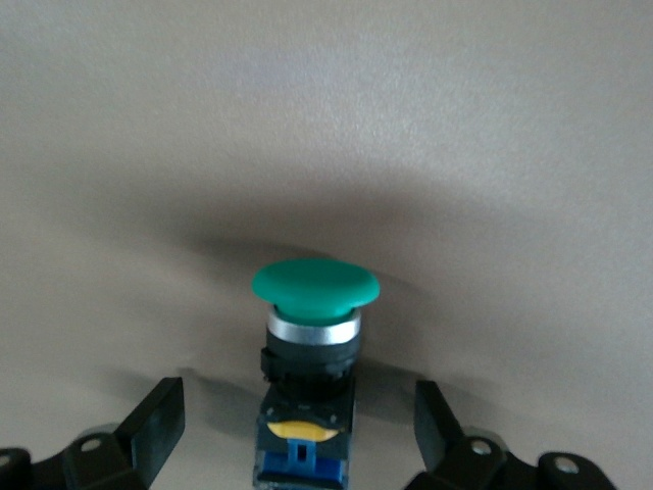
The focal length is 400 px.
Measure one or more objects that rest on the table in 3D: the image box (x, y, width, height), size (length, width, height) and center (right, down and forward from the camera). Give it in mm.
- green push button switch: [252, 258, 128, 69]; [37, 17, 30]; [-3, 13, 127] mm

